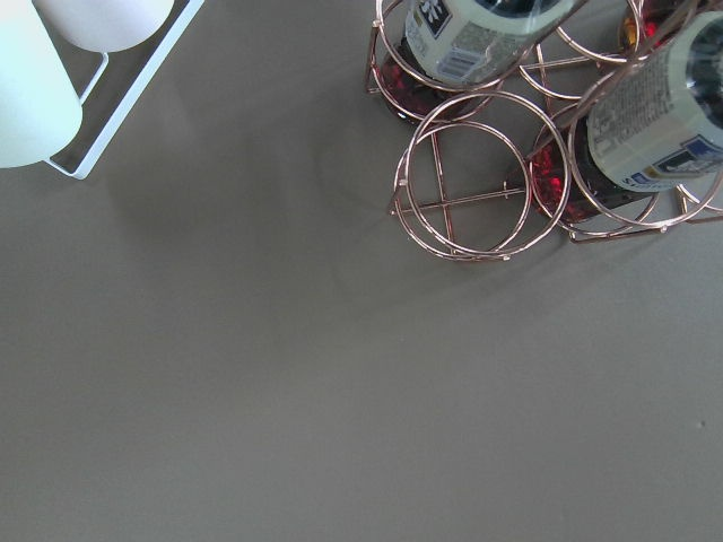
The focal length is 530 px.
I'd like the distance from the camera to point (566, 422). 38.7 centimetres.
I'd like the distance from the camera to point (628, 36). 37.8 centimetres.
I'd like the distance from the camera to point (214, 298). 37.9 centimetres.
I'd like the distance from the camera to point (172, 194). 37.9 centimetres.
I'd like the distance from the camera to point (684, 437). 39.0 centimetres.
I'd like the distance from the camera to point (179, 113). 38.1 centimetres.
